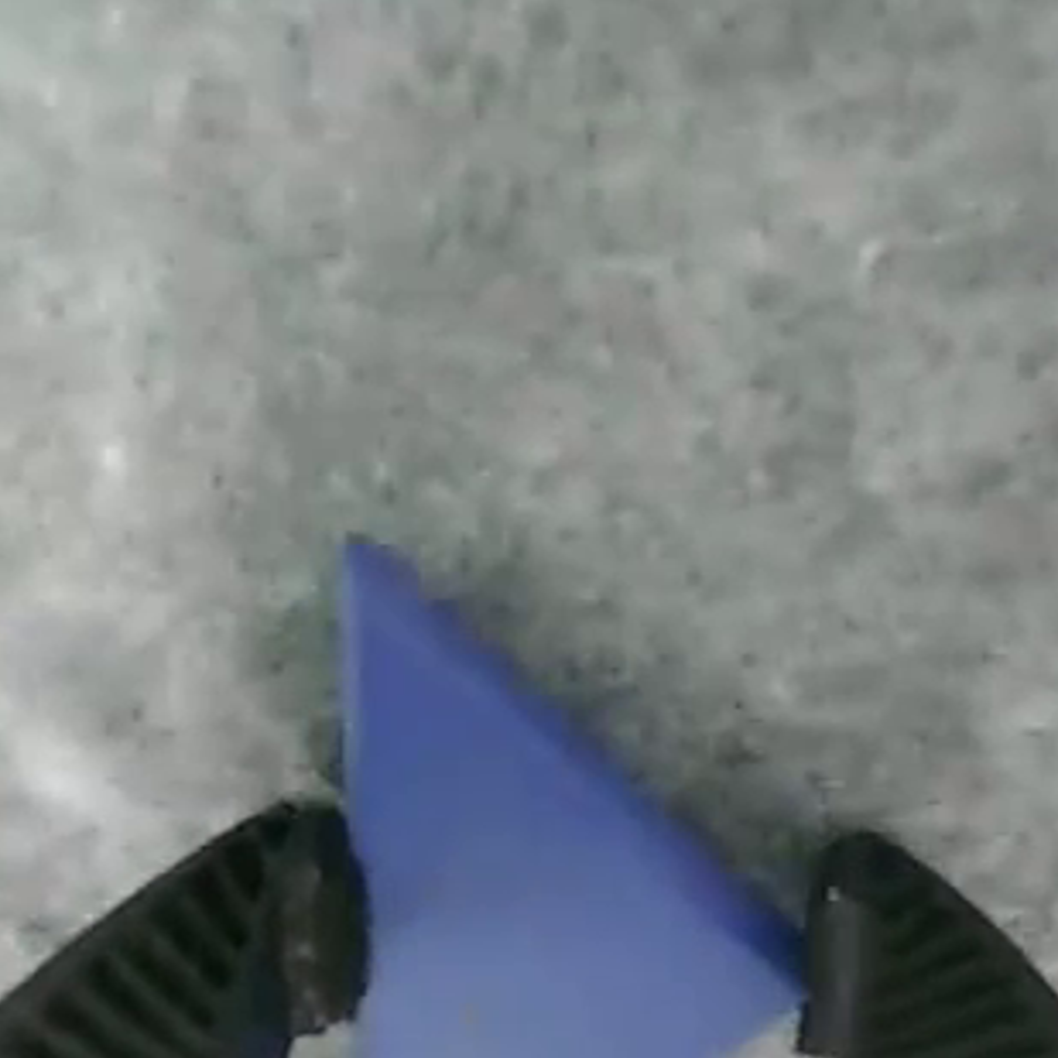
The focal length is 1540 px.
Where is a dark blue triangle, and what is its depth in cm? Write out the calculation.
Position in the image: (576, 960)
Opposite edges: (374, 927), (771, 910)
Apparent span = sqrt((771 - 374)^2 + (927 - 910)^2) = 397 px
True span ≈ 2.9 cm
Depth = focal length * true span / apparent span = 1540 * 2.9 / 397 = 11.2 cm
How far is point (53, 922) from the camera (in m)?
0.120
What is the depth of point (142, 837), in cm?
11.7
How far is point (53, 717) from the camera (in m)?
0.113
